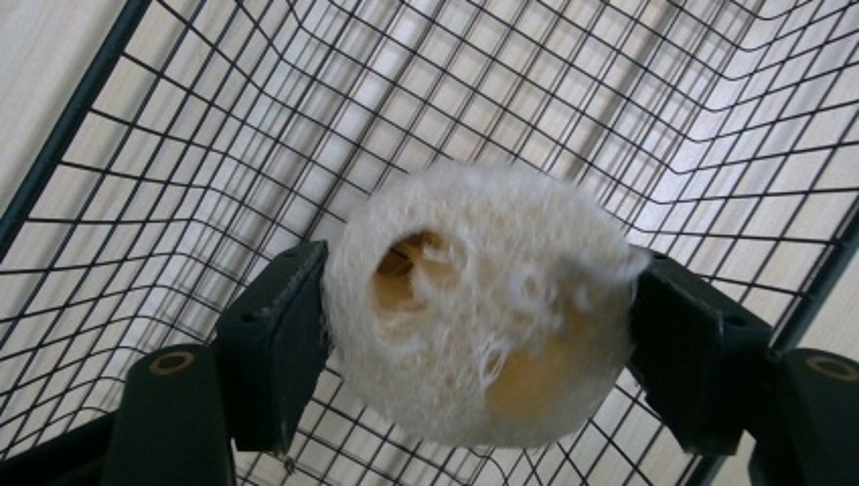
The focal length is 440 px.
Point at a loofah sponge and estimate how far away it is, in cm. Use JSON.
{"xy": [485, 268], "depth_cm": 7.8}
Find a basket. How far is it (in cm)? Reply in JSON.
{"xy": [254, 108], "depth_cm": 15.7}
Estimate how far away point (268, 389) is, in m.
0.068
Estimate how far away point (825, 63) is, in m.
0.167
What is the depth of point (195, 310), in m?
0.161
